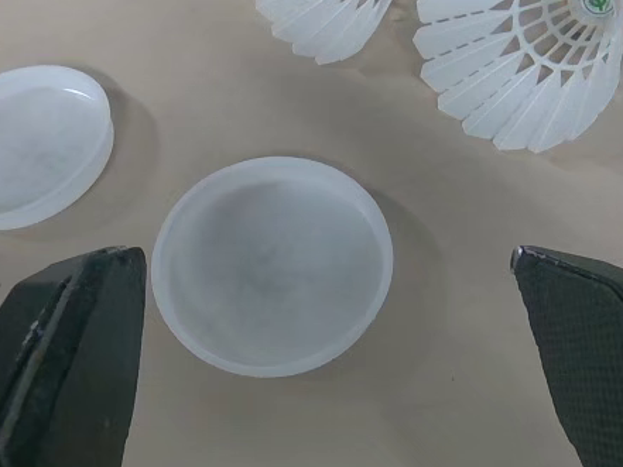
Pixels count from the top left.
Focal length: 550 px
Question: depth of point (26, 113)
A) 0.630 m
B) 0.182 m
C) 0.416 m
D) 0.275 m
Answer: B

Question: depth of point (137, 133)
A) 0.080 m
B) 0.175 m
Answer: B

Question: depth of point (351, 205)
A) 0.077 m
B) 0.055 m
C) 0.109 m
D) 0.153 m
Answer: D

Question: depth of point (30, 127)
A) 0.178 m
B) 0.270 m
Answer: A

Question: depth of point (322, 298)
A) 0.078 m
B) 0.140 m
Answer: B

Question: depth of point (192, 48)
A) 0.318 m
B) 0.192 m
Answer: B

